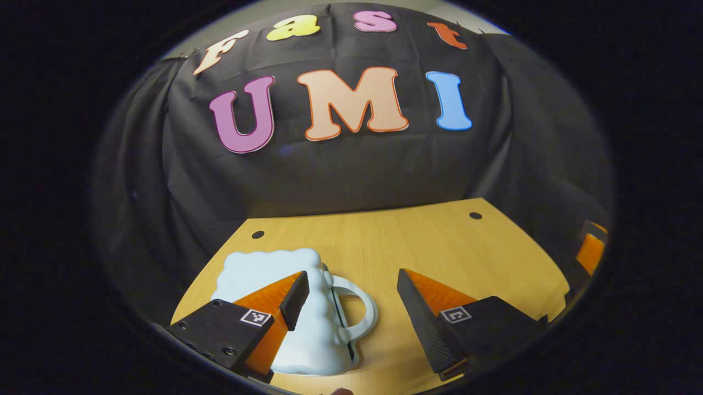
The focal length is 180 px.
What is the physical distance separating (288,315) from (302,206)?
2.080 ft

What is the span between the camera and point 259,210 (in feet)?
2.306

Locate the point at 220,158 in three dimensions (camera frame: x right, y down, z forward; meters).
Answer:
(-0.540, -0.202, 0.555)

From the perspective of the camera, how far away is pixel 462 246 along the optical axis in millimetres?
435

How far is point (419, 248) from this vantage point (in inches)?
18.24

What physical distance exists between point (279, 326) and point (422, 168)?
66.5 cm

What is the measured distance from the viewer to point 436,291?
3.84 inches

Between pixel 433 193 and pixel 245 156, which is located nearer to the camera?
pixel 245 156

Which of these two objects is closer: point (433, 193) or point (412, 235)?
point (412, 235)

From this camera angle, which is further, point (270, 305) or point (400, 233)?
point (400, 233)

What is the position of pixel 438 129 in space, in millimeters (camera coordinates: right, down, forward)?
(315, -300, 537)

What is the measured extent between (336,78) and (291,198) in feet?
1.787

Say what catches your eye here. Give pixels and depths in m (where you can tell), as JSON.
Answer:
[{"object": "table", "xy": [429, 242], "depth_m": 0.480}, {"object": "suitcase", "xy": [316, 322]}]

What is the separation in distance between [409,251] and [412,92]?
23.53 inches

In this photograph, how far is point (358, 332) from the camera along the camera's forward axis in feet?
0.708

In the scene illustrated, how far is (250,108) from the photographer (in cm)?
46.7

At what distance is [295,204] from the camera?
0.688 m

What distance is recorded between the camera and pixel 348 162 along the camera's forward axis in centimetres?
60.2
